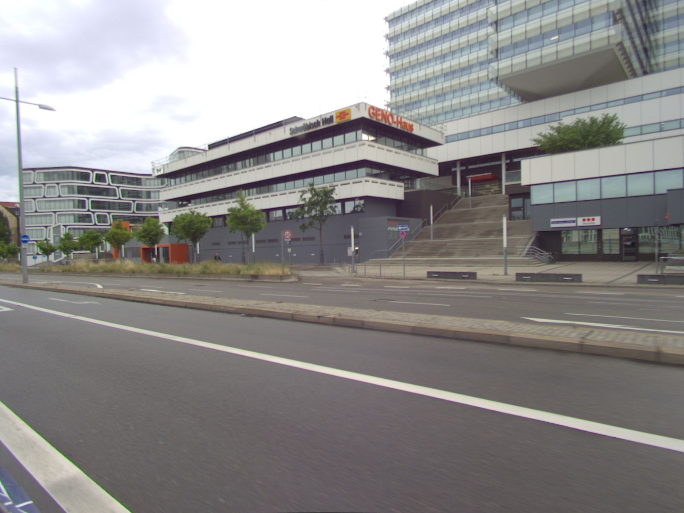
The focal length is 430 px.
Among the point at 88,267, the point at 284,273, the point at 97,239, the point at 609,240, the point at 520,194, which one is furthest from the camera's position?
the point at 97,239

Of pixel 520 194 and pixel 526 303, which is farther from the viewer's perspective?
pixel 520 194

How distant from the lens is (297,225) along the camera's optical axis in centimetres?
5755

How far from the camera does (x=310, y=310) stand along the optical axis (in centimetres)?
1012

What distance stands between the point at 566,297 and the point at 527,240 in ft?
90.6

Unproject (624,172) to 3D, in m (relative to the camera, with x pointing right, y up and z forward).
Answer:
(22.57, 6.49, 34.93)

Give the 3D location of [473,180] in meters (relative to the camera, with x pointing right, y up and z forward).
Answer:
(20.46, 11.57, 67.43)

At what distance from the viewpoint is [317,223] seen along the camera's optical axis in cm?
5520

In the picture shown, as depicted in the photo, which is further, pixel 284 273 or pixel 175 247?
pixel 175 247

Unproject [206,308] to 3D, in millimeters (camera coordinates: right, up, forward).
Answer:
(-3973, -1480, 12375)

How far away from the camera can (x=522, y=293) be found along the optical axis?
620 inches

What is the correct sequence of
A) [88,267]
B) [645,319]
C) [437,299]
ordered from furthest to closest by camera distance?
[88,267] → [437,299] → [645,319]

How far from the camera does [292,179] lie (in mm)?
60298

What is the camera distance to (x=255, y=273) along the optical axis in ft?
99.1

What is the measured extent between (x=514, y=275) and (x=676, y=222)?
13.3 metres

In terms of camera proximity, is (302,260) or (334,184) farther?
(302,260)

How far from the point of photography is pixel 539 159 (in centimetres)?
3897

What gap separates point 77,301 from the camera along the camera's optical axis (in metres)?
14.6

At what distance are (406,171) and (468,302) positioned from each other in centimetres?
4476

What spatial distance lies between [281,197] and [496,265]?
30973 mm

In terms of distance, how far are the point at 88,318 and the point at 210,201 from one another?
199 ft

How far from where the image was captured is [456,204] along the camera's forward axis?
59527 millimetres

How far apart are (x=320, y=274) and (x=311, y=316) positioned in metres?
23.4
